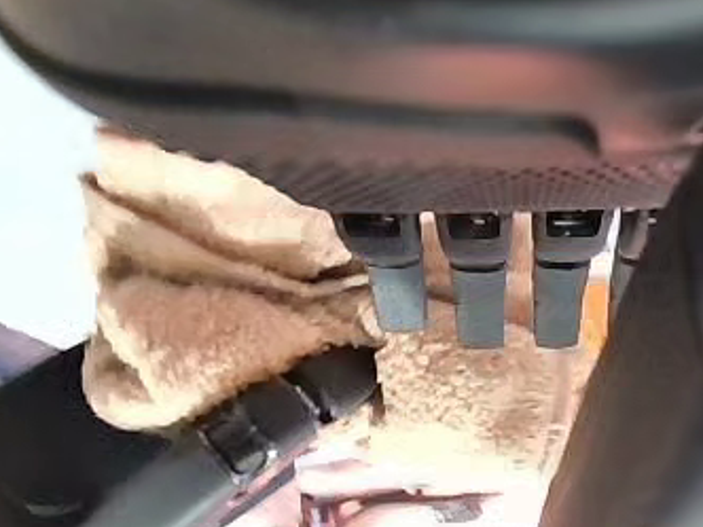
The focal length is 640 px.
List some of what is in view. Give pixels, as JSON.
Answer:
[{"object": "cloth", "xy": [185, 291]}]

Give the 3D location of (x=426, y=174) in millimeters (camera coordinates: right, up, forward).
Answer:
(9, 10, 80)

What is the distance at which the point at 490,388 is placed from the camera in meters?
0.198

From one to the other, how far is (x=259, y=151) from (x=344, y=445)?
0.163 metres

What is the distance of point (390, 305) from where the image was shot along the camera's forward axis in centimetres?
16.0

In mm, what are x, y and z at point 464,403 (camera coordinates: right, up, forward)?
(36, -44, 201)

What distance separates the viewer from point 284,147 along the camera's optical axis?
0.243 feet

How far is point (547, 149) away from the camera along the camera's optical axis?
0.222ft

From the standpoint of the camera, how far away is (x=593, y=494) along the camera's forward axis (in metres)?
0.067

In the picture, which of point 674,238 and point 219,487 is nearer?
point 674,238

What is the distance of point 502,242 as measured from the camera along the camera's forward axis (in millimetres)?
137

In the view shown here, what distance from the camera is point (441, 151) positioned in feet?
0.233

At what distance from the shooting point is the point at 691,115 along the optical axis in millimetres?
58

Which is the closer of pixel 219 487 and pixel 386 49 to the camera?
pixel 386 49

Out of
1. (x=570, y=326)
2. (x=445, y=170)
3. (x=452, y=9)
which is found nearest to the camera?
(x=452, y=9)

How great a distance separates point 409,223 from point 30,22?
7.2 centimetres

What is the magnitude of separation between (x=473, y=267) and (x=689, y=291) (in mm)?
92

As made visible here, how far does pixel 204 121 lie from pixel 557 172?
1.48 inches
